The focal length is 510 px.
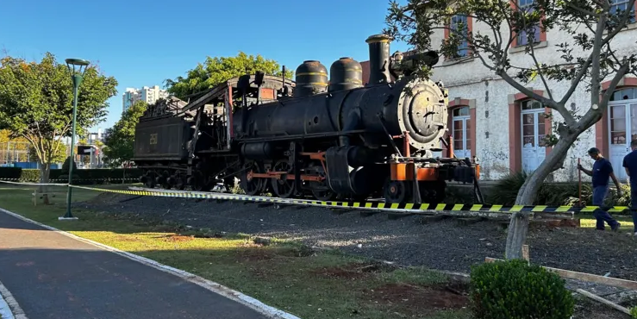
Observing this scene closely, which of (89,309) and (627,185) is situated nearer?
(89,309)

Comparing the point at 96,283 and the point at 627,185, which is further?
the point at 627,185

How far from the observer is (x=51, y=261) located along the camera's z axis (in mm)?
7750

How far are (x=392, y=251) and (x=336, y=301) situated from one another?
2.75 meters

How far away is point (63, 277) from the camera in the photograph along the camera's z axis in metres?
6.72

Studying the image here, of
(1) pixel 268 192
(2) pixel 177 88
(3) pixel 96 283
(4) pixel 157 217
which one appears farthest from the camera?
(2) pixel 177 88

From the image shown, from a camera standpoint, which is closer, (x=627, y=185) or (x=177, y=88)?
(x=627, y=185)

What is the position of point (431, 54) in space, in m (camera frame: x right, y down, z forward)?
(1.89, -1.76, 8.61)

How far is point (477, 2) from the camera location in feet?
22.0

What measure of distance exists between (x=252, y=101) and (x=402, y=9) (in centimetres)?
1103

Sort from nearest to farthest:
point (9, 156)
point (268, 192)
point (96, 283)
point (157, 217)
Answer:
point (96, 283), point (157, 217), point (268, 192), point (9, 156)

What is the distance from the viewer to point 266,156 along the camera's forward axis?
1544 cm

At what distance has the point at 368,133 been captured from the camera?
40.6 ft

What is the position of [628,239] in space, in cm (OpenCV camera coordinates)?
(519, 133, 874)

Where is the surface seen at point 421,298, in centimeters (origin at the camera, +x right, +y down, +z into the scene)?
(108, 147, 549)

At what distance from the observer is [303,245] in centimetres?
872

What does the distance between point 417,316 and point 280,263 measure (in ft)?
9.50

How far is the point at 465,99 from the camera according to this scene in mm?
20683

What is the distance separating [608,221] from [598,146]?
7864mm

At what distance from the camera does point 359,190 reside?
12216mm

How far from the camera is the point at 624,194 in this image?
1283 centimetres

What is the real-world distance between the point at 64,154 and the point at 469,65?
151ft

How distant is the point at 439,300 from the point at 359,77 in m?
9.88
